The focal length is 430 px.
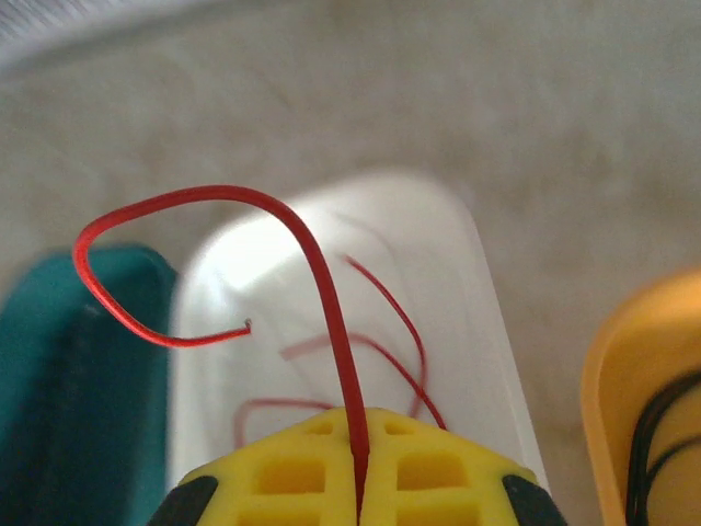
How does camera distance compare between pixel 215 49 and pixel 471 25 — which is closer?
pixel 471 25

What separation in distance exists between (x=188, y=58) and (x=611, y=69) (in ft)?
1.180

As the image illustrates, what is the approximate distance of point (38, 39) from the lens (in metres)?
0.503

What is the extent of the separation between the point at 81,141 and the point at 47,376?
0.248 metres

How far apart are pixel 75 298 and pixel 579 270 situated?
34.4 cm

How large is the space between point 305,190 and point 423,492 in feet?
0.881

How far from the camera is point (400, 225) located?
9.85 inches

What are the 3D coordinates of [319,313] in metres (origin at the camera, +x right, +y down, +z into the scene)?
(-0.020, 0.029, 0.268)

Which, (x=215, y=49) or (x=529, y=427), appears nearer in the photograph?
(x=529, y=427)

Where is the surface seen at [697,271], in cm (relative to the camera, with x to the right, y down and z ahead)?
(12.6, 0.1, 15.5)

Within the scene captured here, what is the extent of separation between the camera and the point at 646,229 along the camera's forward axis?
21.9cm

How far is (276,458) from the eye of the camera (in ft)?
0.231

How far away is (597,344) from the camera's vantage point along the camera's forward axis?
15.6cm

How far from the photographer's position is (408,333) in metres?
0.245

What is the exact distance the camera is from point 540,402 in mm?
213

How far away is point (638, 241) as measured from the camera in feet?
0.718

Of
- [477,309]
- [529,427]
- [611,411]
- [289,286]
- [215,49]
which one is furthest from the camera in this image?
[215,49]

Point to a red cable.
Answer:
[329, 285]

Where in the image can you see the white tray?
(482,329)
